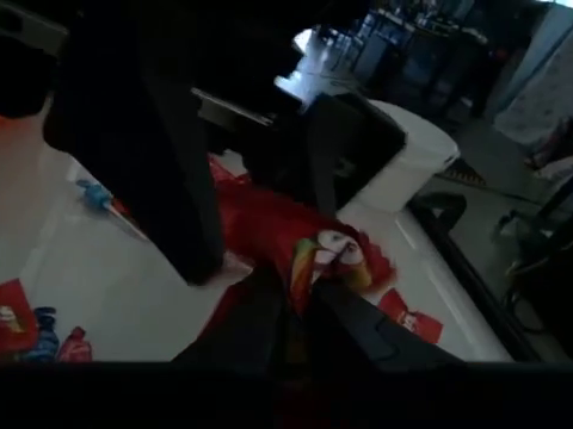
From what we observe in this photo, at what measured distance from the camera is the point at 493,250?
105.03 inches

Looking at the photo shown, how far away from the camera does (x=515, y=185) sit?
12.371 ft

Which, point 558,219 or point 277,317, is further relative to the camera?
point 558,219

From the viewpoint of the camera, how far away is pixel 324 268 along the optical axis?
0.10m

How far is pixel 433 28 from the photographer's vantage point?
4.60 m

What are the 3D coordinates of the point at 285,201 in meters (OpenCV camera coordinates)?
(0.000, -0.004, 0.116)

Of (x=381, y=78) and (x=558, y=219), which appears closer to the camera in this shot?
(x=558, y=219)

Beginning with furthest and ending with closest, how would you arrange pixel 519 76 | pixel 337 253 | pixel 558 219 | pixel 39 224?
pixel 519 76, pixel 558 219, pixel 39 224, pixel 337 253

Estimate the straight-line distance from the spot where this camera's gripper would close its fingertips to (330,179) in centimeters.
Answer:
4.5

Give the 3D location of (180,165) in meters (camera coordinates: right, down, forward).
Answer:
(-0.026, -0.012, 0.093)

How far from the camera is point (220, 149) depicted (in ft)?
0.57

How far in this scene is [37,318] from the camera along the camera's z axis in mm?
237

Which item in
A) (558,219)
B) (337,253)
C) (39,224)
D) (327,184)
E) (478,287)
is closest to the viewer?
(337,253)

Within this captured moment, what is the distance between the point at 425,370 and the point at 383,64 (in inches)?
205.87

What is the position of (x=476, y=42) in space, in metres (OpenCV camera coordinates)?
(2.130, -1.940, 4.521)

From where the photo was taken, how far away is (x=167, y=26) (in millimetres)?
103

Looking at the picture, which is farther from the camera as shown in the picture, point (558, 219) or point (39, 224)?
point (558, 219)

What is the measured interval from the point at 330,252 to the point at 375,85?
5.20 metres

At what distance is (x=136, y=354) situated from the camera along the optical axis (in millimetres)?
267

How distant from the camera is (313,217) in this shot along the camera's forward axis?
0.359 feet

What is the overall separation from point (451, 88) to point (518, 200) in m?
1.85

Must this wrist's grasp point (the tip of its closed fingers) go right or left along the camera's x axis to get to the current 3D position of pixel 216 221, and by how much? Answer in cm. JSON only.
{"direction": "left", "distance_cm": 1.9}

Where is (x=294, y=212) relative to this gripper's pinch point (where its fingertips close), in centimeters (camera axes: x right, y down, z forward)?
(0.0, -2.0, 0.1)

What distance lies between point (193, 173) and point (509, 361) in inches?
17.88

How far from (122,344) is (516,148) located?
518.4 cm

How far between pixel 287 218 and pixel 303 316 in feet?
0.09

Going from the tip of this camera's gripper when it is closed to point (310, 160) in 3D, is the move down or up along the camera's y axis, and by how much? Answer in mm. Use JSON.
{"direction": "up", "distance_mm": 38}
